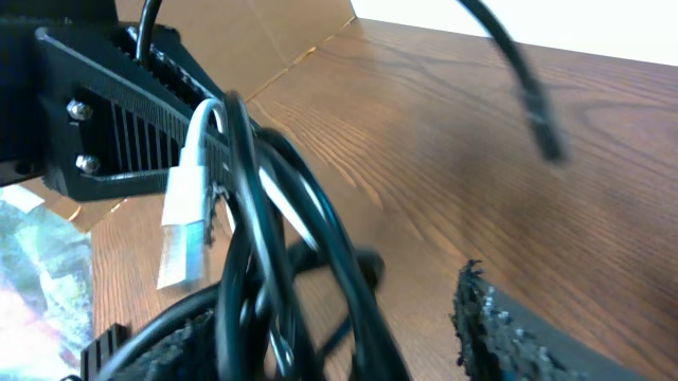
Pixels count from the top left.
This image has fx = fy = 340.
Please verify whether the lens is less than 500 millimetres from the spot at pixel (x=527, y=224).

Yes

Say the depth of the spot at pixel (x=59, y=53). (in millimeters) Just the number.

112

Based on this photo, what's the distance between the spot at pixel (x=668, y=193) and the spot at pixel (x=457, y=257), in millimeters? Just the number.

196

How far does the camera sit from the spot at pixel (x=674, y=168), in millimeters? Just the number.

323

Assess if the spot at pixel (x=668, y=193) is at a larger distance from the camera than the spot at pixel (x=126, y=167).

Yes

Next, the distance between the spot at pixel (x=674, y=168) and the spot at pixel (x=527, y=224). (in millimeters) Just the number.

140

For this photo, is the spot at pixel (x=457, y=257) or the spot at pixel (x=150, y=182) closer to the camera?

spot at pixel (x=150, y=182)

